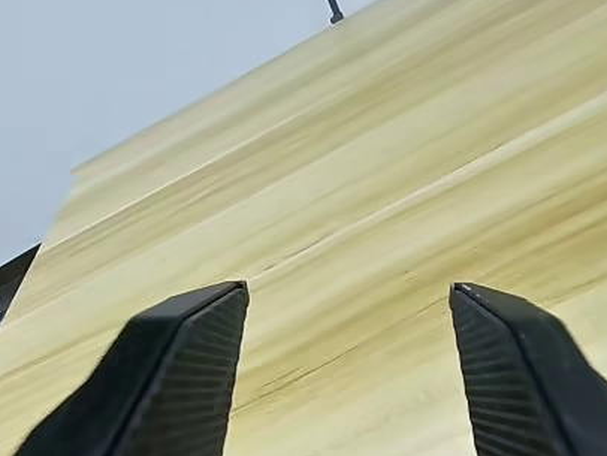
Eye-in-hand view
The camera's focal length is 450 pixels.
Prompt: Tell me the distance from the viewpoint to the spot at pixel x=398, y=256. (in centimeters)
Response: 30.6 centimeters

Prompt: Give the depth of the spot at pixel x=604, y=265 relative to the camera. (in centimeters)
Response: 22.3 centimeters

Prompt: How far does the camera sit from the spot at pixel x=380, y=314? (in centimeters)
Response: 27.4 centimeters

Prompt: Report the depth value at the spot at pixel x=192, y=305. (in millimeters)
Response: 80 millimeters

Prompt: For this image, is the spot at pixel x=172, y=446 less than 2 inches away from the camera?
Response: No

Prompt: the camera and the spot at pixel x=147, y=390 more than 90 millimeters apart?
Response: No

